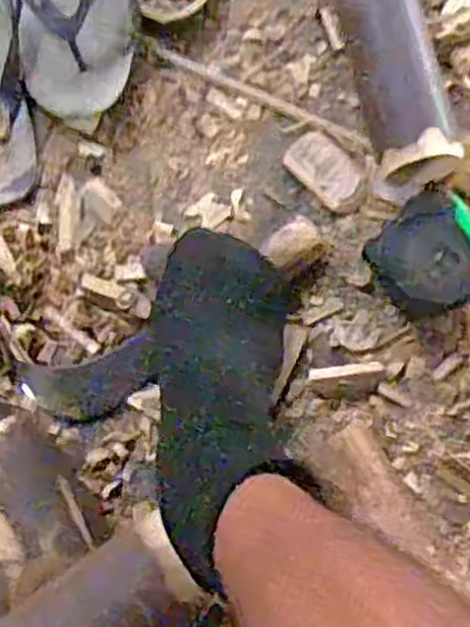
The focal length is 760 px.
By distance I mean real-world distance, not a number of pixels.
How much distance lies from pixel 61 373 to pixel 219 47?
28.1 cm

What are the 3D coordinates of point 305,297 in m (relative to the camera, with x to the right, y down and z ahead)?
(0.052, -0.012, 0.557)

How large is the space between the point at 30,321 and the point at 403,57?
32.8 cm

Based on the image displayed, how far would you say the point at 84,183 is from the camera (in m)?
0.590

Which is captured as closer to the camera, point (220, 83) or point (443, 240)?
point (443, 240)

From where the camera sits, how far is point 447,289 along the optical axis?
548mm

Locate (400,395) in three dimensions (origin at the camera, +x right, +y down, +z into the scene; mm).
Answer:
(119, 59, 548)

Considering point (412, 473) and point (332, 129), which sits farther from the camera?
point (332, 129)

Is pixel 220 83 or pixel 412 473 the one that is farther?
pixel 220 83

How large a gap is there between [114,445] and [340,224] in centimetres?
23.2

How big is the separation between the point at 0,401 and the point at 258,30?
13.75 inches

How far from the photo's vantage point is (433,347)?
0.551 metres

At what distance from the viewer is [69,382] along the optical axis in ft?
1.862

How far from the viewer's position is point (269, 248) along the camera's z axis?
555mm

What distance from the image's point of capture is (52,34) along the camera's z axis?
58.9 cm

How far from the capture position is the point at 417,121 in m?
0.515

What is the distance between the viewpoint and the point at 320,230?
1.861ft

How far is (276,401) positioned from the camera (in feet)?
1.795

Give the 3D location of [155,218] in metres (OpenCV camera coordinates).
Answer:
(-0.060, -0.072, 0.583)

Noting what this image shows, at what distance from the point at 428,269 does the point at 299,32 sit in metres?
0.219

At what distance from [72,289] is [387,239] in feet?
0.766
